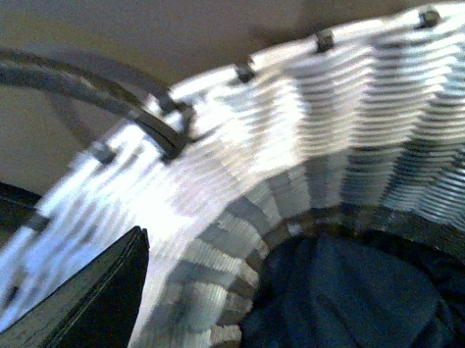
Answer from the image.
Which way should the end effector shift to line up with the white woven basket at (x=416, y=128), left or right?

right

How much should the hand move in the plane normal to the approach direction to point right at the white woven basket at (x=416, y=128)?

3.4 inches right, 1.8 inches down

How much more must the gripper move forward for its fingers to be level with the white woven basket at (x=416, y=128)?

5.7 inches

